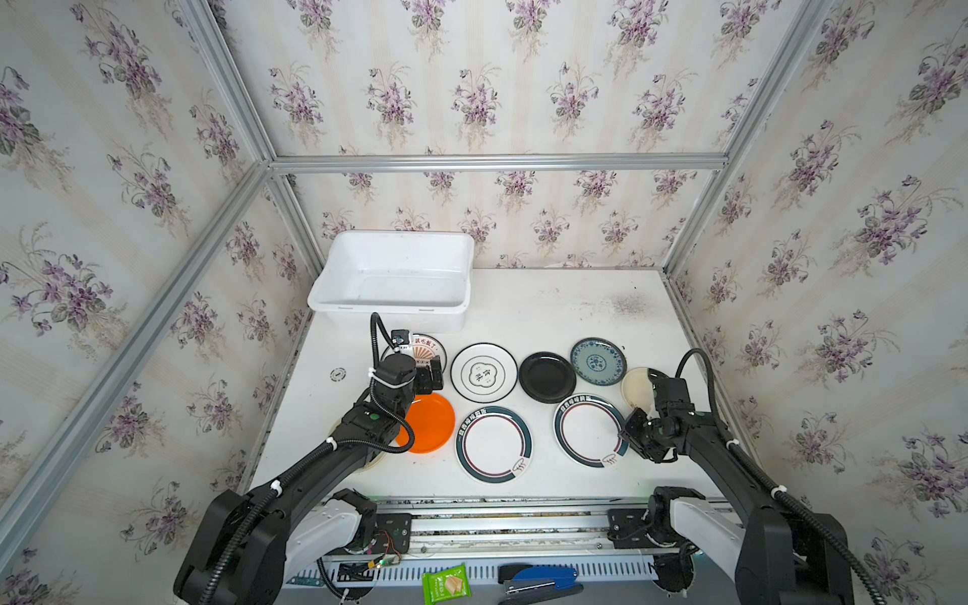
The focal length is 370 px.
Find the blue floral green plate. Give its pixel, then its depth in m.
(600, 362), 1.011 m
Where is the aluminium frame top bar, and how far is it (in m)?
(710, 159), 0.991 m
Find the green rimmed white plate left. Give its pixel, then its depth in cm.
(494, 445), 85.5 cm
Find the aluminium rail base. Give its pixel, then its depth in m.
(486, 536), 0.752 m
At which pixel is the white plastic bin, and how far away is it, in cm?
(417, 282), 119.8 cm
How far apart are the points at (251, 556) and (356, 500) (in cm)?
28.0
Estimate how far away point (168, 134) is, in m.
0.67
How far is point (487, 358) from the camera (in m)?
1.01
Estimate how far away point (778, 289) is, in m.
0.86
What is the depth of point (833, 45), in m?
0.73
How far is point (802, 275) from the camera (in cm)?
79.6
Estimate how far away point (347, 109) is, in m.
0.94
